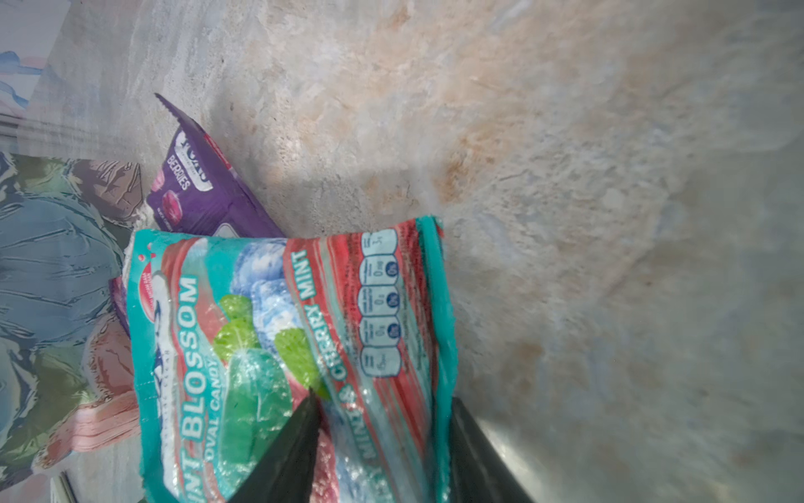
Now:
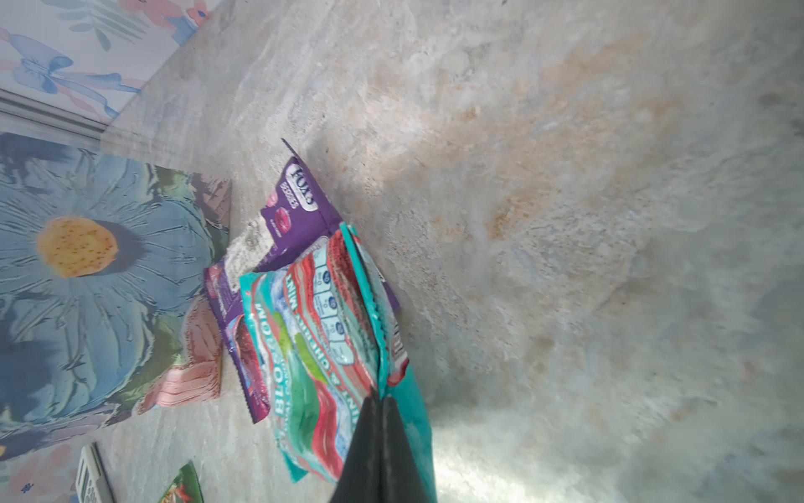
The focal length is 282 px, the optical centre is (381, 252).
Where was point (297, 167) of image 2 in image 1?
[185, 134]
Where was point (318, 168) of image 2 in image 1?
[224, 134]
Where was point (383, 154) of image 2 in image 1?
[295, 100]
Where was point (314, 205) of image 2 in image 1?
[209, 182]
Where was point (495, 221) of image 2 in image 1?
[447, 176]
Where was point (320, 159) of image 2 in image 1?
[225, 121]
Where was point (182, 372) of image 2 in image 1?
[96, 410]
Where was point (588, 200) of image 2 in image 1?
[585, 122]
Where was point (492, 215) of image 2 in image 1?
[442, 166]
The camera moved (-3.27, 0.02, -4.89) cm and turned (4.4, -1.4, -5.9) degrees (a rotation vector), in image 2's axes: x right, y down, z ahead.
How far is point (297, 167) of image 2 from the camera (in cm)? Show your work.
Match in image 1: (185, 134)
Lens distortion: small
Corrected for the turn = (185, 134) rotated by (-4.4, 1.4, 5.9) degrees = (212, 142)
Shift in x = 212 − 297 = -85 px
Pixels from centre = 212 − 381 = -169 px
Depth = (focal length × move right − pixels from centre × move ahead) / shift = (282 × (-3.27) − (-169) × (-4.89)) / (-85) = (-922.14 − 826.41) / (-85) = -1748.55 / (-85) = 20.6 cm
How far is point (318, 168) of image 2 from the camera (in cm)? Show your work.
Match in image 1: (224, 134)
Lens distortion: small
Corrected for the turn = (224, 134) rotated by (-4.4, 1.4, 5.9) degrees = (249, 146)
Shift in x = 249 − 318 = -69 px
Pixels from centre = 249 − 381 = -132 px
Depth = (focal length × move right − pixels from centre × move ahead) / shift = (282 × (-3.27) − (-132) × (-4.89)) / (-69) = (-922.14 − 645.48) / (-69) = -1567.62 / (-69) = 22.7 cm
